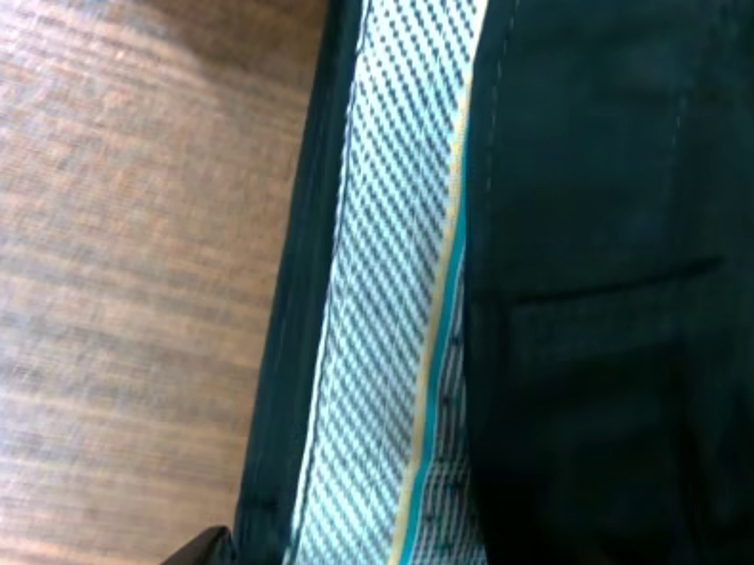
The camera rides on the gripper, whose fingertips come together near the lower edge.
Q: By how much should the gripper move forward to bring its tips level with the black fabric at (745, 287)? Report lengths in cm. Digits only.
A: 5.2
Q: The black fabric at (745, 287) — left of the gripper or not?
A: Nope.
